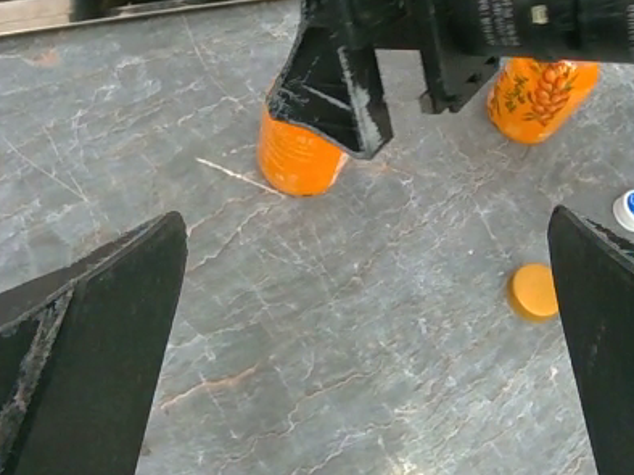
Prompt: From the camera's view, which side of the gripper is the orange plastic juice bottle at pixel column 298, row 161 not on, right or left?
Response: right

Prompt: From the camera's view, which way should the gripper move to get away from the small orange bottle at pixel column 535, row 94: left or right?
Response: left

Prompt: With zero at the image's left edge, would a horizontal ruler reading at the small orange bottle at pixel column 535, row 94 exceed one at the orange plastic juice bottle at pixel column 298, row 161?
Response: yes

